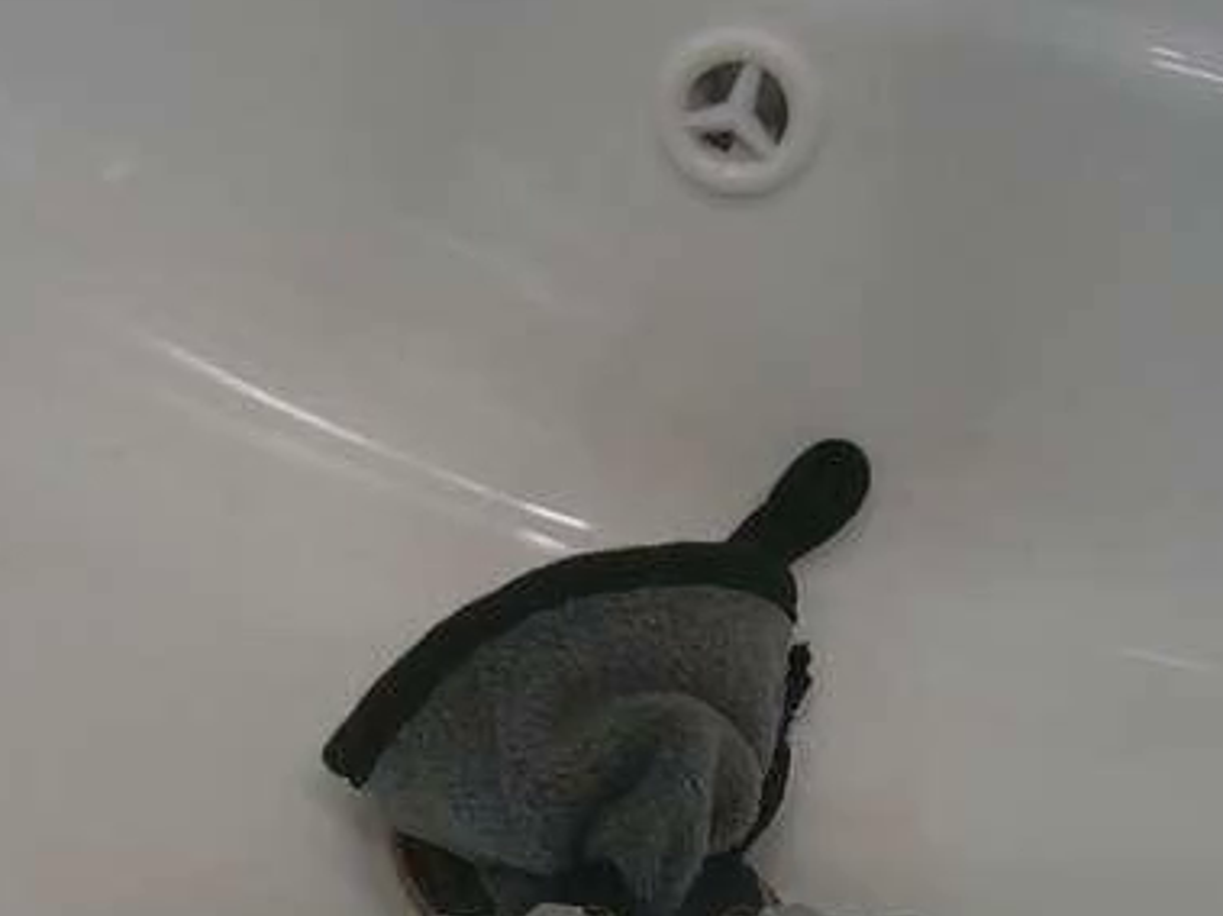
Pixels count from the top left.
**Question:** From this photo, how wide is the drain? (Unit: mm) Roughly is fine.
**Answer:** 27

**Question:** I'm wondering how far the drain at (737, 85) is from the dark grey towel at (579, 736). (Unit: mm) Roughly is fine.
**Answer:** 117

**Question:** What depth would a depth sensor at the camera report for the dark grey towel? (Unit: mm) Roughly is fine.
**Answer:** 193

